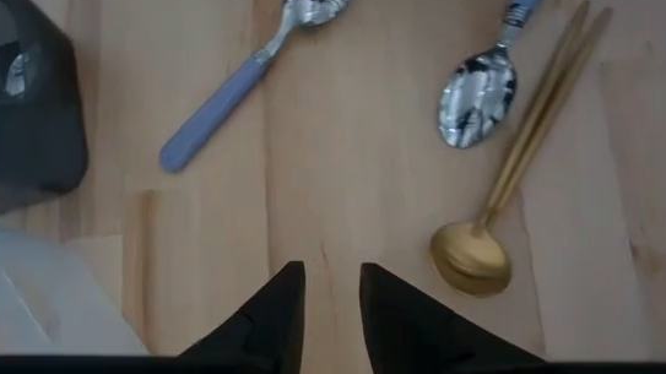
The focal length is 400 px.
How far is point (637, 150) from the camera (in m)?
0.20
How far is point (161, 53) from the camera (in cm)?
26.1
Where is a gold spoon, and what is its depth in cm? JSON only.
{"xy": [472, 261], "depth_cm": 18.7}
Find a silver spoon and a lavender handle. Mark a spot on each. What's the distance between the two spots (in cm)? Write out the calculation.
Silver spoon: pixel (477, 96), depth ≈ 21.4 cm
Lavender handle: pixel (189, 140), depth ≈ 24.1 cm
Offset across the image ≈ 16.5 cm
Depth offset = 24.1 − 21.4 = 2.7 cm
Total distance = √(offset across the image² + depth offset²) = √(16.5² + 2.7²) = 16.7 cm
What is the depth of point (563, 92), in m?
0.21
